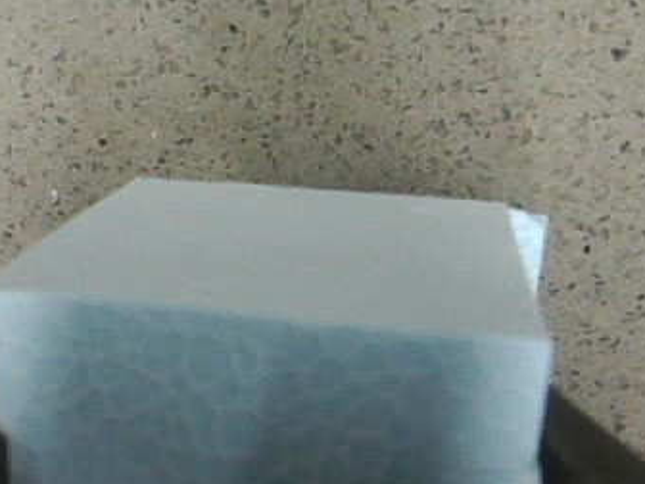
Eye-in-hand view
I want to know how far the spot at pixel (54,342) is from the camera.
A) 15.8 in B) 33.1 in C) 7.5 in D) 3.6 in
D
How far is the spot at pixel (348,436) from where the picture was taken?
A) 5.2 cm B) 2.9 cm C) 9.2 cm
C
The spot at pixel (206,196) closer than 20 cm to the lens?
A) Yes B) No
A
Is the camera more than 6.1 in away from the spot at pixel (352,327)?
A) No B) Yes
A
